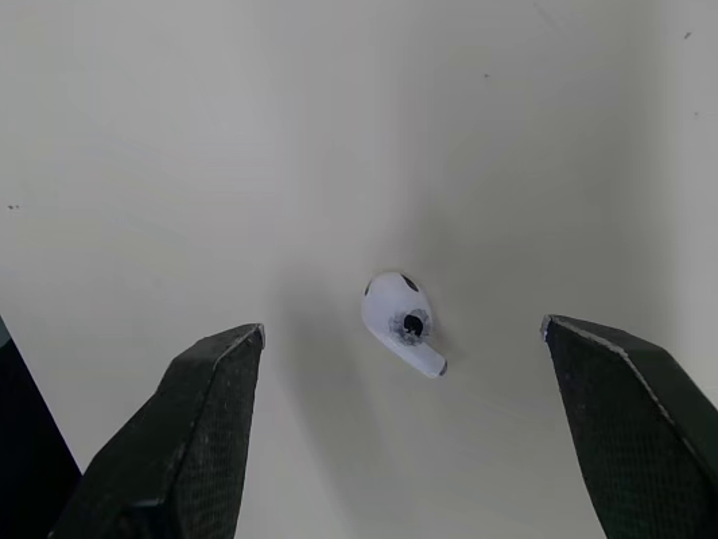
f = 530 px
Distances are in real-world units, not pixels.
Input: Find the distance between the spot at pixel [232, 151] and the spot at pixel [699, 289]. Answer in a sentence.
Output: A straight line from the spot at pixel [232, 151] to the spot at pixel [699, 289] would be 4.3 in long.
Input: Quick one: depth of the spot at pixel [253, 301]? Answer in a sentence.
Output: In camera coordinates, the spot at pixel [253, 301] has a depth of 5.0 in.
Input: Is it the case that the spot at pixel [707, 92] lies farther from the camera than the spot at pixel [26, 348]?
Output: no
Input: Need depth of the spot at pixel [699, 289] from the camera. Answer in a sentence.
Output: The z-distance from the camera to the spot at pixel [699, 289] is 4.6 in.
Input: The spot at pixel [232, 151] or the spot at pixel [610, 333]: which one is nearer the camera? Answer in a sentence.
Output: Comparing the spot at pixel [232, 151] and the spot at pixel [610, 333], the smaller distance from the camera belongs to the spot at pixel [610, 333].
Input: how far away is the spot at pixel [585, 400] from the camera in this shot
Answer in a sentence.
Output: Seen from the camera, the spot at pixel [585, 400] lies at a depth of 3.3 in.
